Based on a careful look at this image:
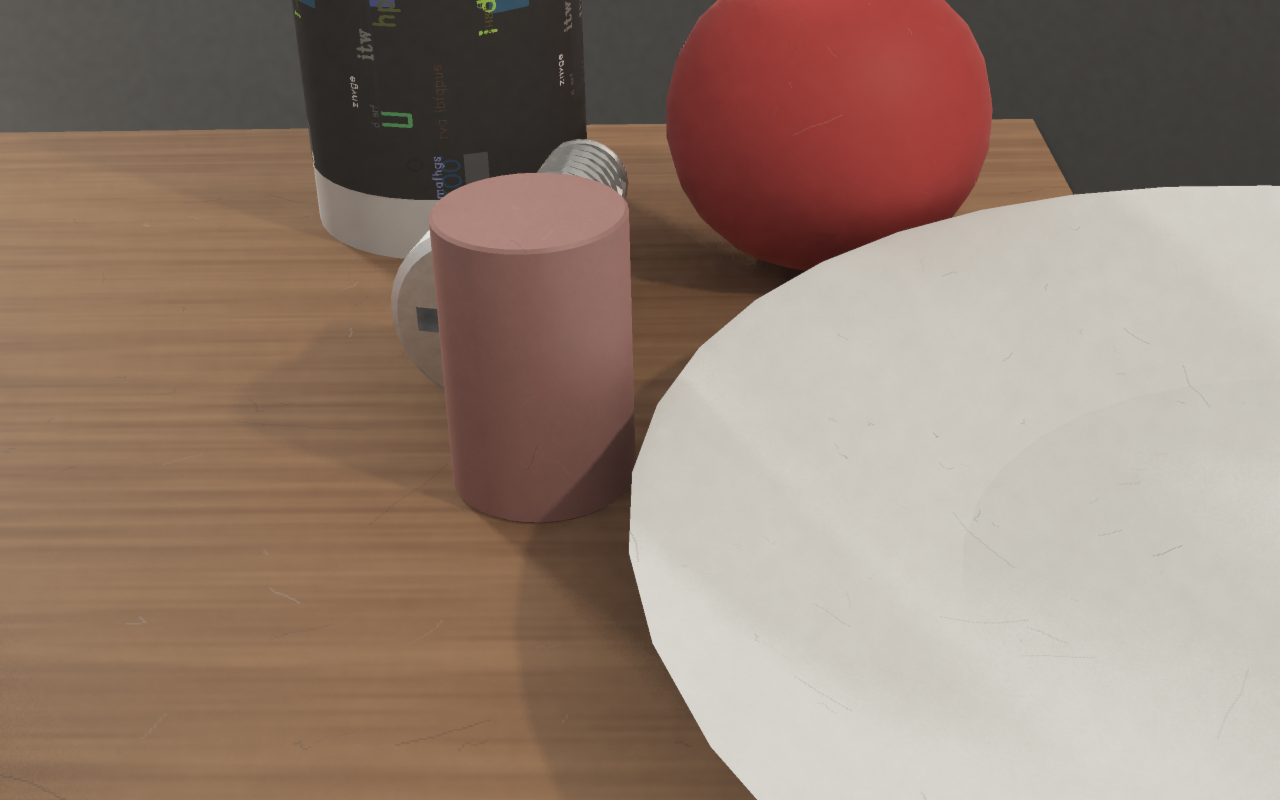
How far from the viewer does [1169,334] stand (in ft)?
1.046

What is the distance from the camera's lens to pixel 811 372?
0.957 feet

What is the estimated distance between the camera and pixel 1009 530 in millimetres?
270

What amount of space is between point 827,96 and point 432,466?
0.107 m

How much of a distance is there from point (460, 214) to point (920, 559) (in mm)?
93

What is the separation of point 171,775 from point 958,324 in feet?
0.546

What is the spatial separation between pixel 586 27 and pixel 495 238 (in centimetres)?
29.0

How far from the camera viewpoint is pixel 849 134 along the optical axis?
325 mm

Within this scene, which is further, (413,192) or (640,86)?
(640,86)

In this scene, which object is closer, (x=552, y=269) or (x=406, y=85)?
(x=552, y=269)

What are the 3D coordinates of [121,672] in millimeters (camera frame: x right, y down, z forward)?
(-79, 42, 249)

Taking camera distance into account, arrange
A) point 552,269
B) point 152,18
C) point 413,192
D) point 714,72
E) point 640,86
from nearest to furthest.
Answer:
point 552,269, point 714,72, point 413,192, point 640,86, point 152,18

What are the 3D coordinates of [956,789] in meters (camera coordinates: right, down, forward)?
(0.040, 0.049, 0.206)

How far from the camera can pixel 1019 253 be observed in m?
0.330

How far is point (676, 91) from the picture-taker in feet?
1.141

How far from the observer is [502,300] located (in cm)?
26.0

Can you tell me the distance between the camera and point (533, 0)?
35.6 centimetres

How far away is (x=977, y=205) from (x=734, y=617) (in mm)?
198

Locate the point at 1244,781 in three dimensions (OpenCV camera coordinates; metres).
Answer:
(0.081, 0.051, 0.218)

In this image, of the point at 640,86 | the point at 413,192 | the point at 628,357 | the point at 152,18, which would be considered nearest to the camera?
the point at 628,357

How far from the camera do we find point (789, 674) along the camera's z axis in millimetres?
220

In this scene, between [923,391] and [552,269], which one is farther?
[923,391]

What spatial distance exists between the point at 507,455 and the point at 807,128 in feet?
0.323
